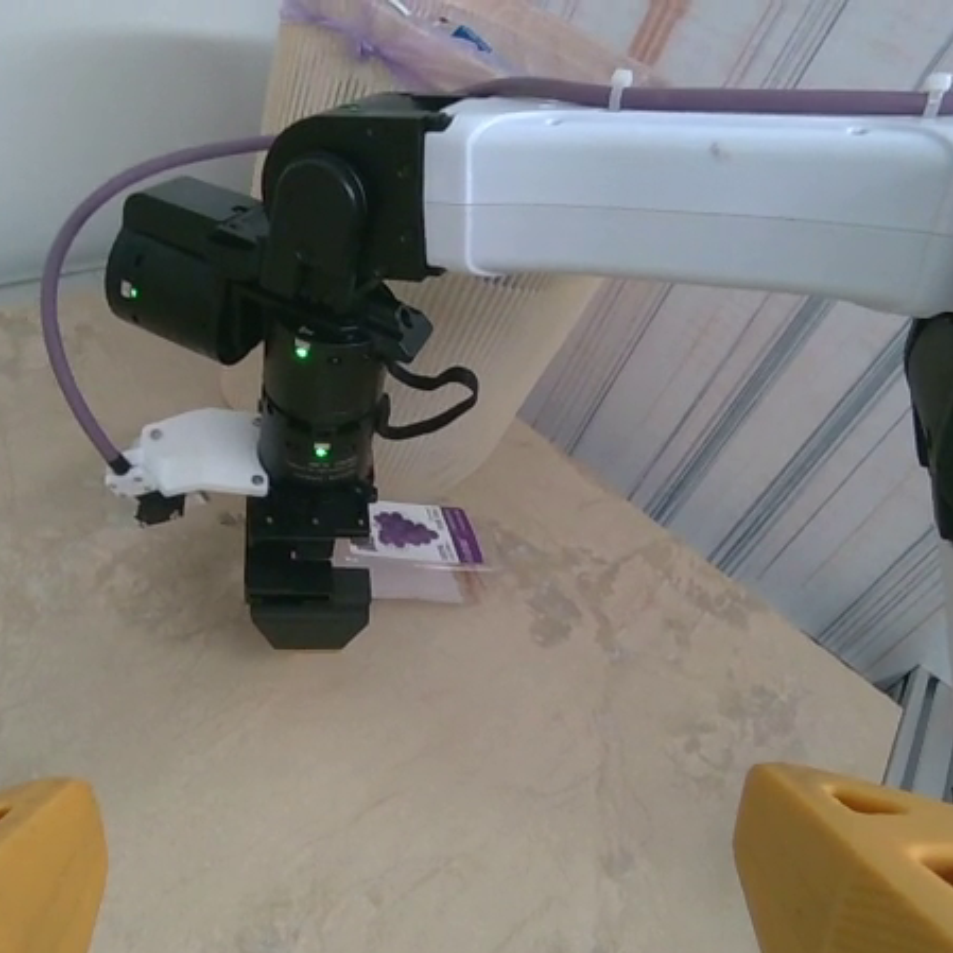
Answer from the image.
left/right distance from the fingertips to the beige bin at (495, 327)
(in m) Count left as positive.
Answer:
-0.051
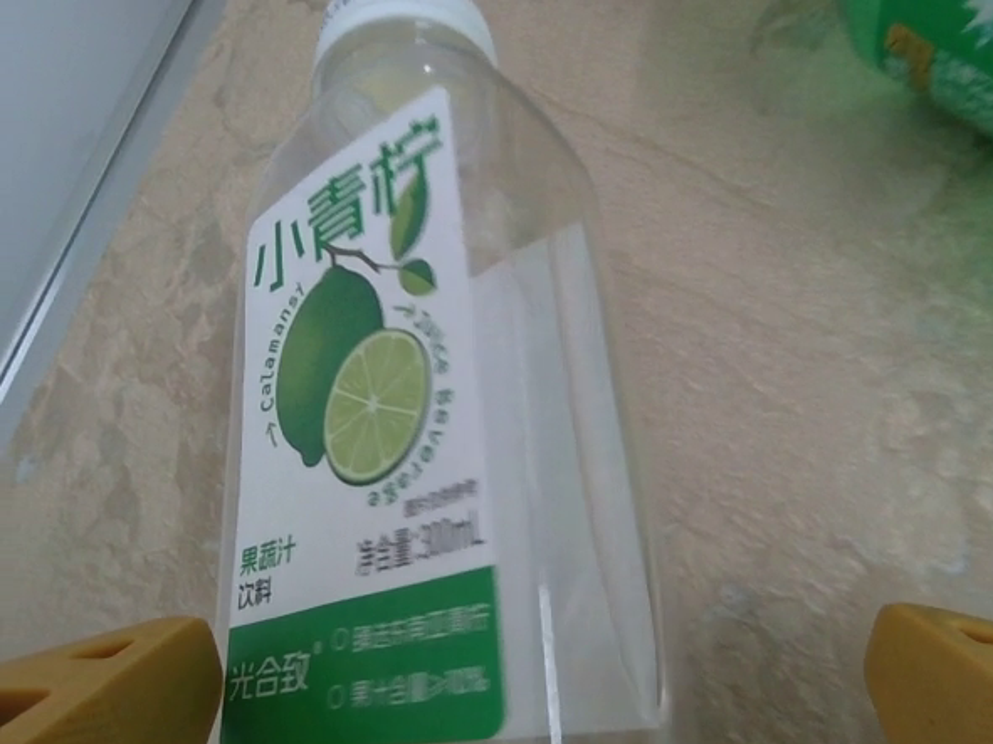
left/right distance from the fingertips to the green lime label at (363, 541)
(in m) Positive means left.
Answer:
0.023
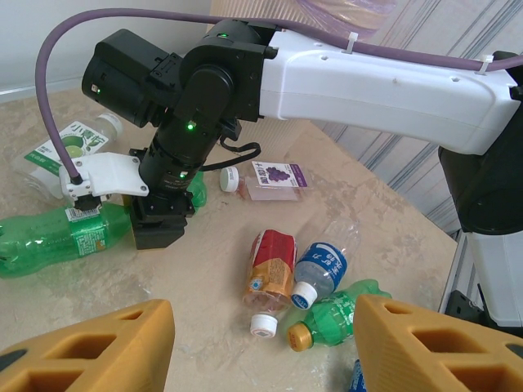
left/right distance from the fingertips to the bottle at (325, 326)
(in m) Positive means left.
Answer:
-0.079
